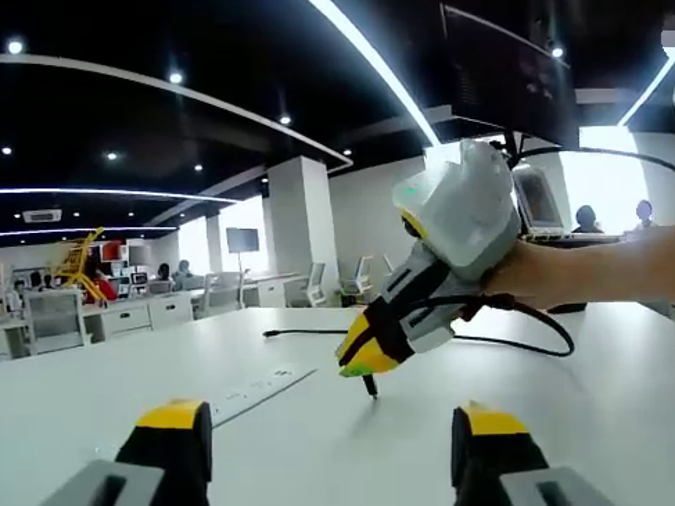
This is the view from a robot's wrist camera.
(1) What depth would a depth sensor at the camera report for the small black USB plug at pixel (x=370, y=387)? Answer in metres.
Solution: Its depth is about 0.274 m.
(2) Please determine whether the dark monitor at pixel (x=512, y=72) is closer to the camera than the white power strip at pixel (x=261, y=393).
Solution: no
(3) Is the point at (x=459, y=269) located more distant from the camera compared to the point at (x=122, y=343)?
Solution: no
(4) Measure how far the white power strip at pixel (x=261, y=393) and the small black USB plug at pixel (x=370, y=387) are from each other. Answer in metres.
Solution: About 0.130 m, straight-line.
(5) Tell me: the point at (x=128, y=172) or the point at (x=146, y=146), which is nearer the camera?
Solution: The point at (x=146, y=146), it seems.
(6) please estimate depth for the point at (x=358, y=390)
Answer in metres.
Solution: Around 0.304 m.
